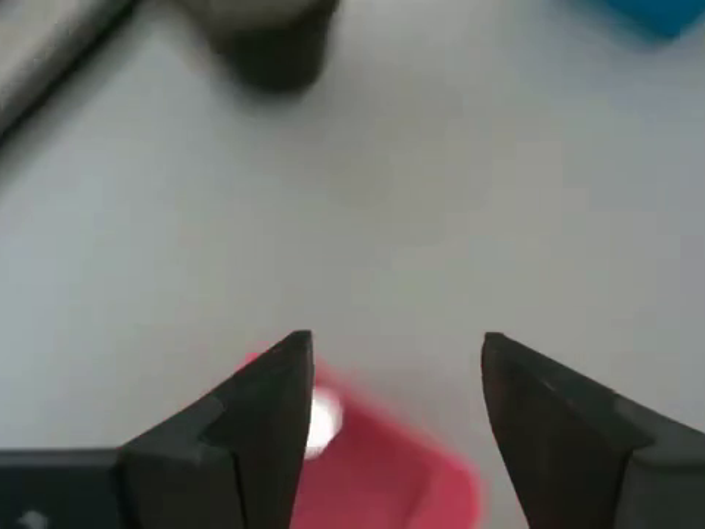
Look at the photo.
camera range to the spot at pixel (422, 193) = 30.3 cm.
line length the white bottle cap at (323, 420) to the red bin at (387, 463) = 7.7 cm.
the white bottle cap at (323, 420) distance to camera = 21.0 cm.
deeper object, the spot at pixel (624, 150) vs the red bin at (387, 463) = The spot at pixel (624, 150).
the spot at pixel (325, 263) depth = 29.1 cm.
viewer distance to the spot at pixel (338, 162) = 30.7 cm.
